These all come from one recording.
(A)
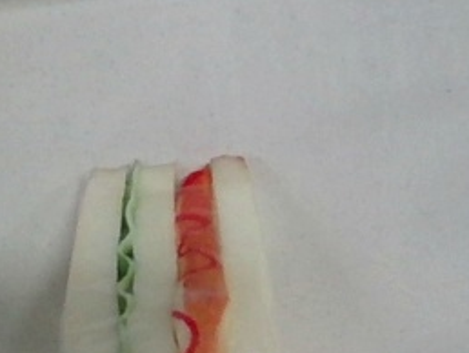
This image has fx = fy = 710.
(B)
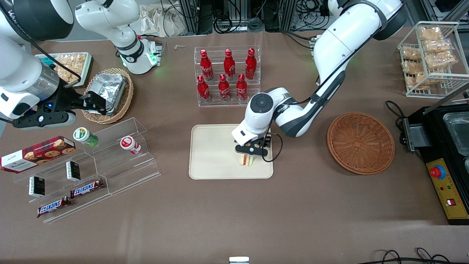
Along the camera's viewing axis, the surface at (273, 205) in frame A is 21.9 cm out.
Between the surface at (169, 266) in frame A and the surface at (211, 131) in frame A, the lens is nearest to the surface at (169, 266) in frame A.
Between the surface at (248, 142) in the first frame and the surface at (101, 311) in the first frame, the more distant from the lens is the surface at (248, 142) in the first frame.
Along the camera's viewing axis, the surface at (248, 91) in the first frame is 21.9 cm out.
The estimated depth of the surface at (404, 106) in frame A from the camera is 22.5 cm.
